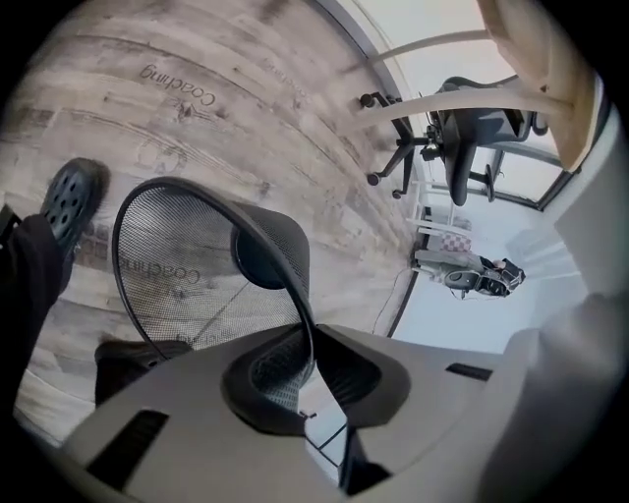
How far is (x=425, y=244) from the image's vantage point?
7.918 ft

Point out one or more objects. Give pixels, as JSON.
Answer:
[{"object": "wastebasket", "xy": [187, 264]}]

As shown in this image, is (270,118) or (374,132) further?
(374,132)

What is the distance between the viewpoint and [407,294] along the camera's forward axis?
2516 mm

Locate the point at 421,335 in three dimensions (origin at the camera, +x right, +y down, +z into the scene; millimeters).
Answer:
(2025, 1500, 2136)

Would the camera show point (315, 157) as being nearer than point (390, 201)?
Yes

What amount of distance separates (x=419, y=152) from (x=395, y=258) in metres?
1.036

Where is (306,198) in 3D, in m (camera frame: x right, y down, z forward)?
(-0.013, -0.177, 0.461)

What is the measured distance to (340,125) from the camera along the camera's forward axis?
44.9cm

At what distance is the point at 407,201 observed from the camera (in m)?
1.206

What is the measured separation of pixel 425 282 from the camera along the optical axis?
7.604 feet

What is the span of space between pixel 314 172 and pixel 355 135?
0.313 meters

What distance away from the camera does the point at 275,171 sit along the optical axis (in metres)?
0.366

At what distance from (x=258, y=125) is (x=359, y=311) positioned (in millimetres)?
1182

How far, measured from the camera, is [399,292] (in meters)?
1.996

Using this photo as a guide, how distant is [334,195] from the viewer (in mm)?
544

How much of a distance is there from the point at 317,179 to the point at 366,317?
1214mm

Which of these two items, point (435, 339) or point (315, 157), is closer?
point (315, 157)
